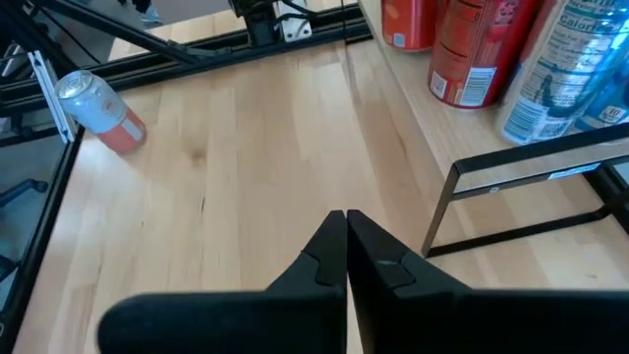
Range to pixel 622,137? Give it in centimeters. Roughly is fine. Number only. 21
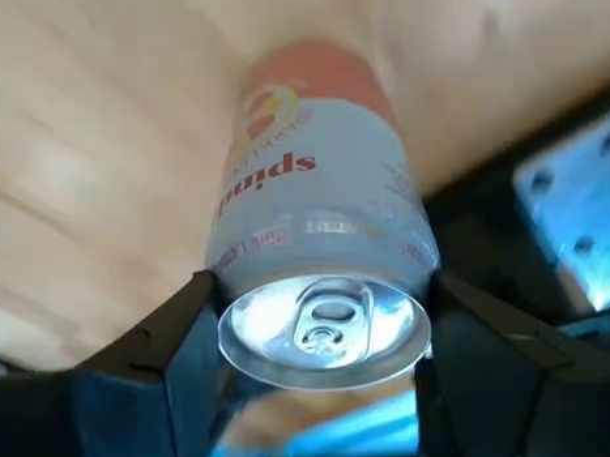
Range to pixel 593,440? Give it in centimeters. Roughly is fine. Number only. 6
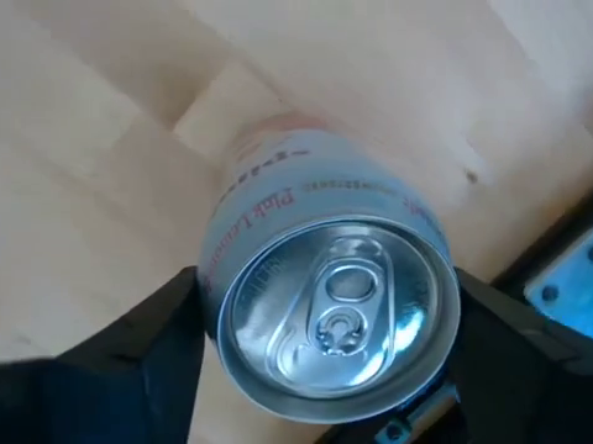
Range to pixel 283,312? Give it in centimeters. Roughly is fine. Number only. 9
